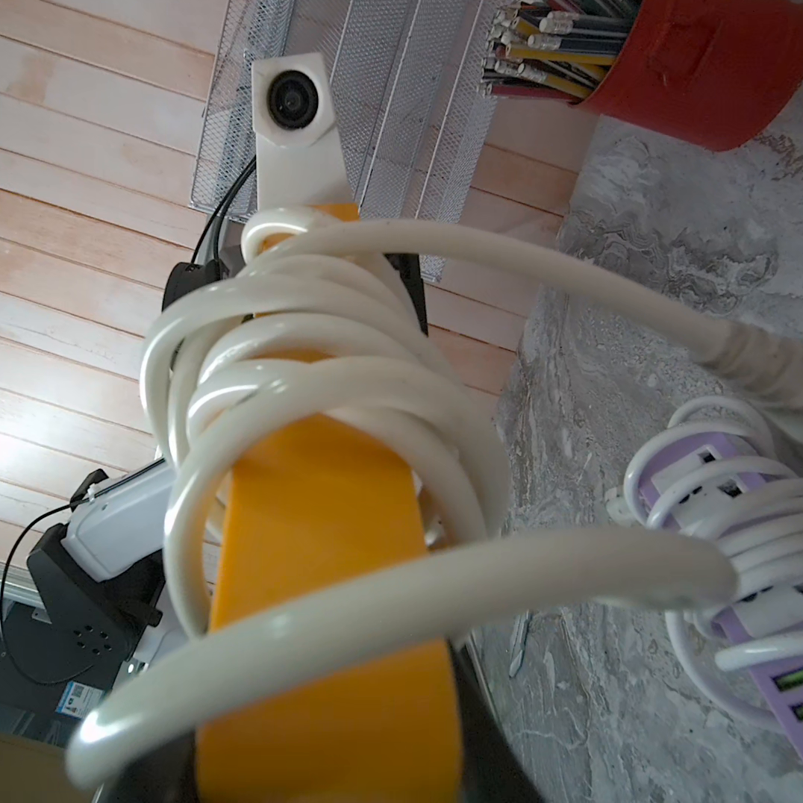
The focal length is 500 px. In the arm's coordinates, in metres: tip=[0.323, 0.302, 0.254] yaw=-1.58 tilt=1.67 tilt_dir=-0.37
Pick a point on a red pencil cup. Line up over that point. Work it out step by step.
Red pencil cup: pixel (718, 51)
Spot straight below the gripper: (331, 634)
Gap right in the picture ≈ 0.274 m
Gap up in the picture ≈ 0.250 m
Picture right, in the arm's axes = (cos(yaw), sin(yaw)) = (cos(-1.58), sin(-1.58)) = (-0.009, -1.000)
Picture up, in the arm's axes = (-sin(yaw), cos(yaw)) = (1.000, -0.009)
Move = gap right × picture right + gap up × picture up = 0.274 × (-0.009, -1.000) + 0.250 × (1.000, -0.009) = (0.248, -0.276) m
Goal = tip + move = (0.323, 0.302) + (0.248, -0.276) = (0.571, 0.026) m
Length of the move = √(0.248² + (-0.276)²) = 0.371 m
Lined up to begin with (within 0.02 m)? 0.371 ≥ 0.02, so no
